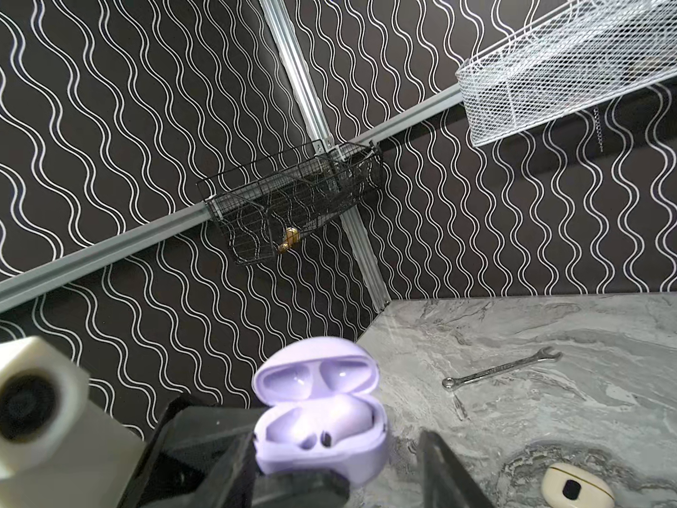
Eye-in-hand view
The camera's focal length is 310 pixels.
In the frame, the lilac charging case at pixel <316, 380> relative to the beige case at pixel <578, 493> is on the left.
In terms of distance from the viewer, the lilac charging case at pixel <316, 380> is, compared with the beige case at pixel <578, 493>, closer.
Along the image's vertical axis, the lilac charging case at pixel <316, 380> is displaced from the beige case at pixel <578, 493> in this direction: up.
